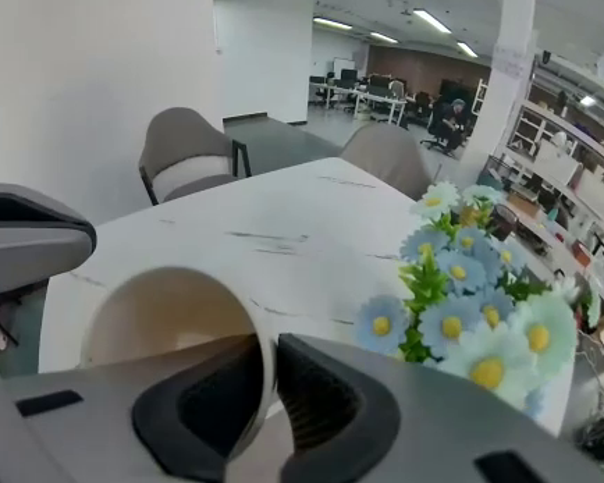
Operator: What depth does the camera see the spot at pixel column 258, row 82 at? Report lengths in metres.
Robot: Depth: 3.22 metres.
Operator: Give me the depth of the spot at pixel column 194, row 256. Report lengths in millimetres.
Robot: Close to 275 millimetres.
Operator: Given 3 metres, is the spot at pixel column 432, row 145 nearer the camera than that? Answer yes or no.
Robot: No
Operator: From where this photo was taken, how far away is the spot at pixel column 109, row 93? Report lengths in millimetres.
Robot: 564 millimetres, roughly.
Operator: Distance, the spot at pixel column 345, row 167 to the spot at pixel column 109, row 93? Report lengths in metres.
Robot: 1.07 metres or so.
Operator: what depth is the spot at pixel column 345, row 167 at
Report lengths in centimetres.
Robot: Approximately 52 centimetres.
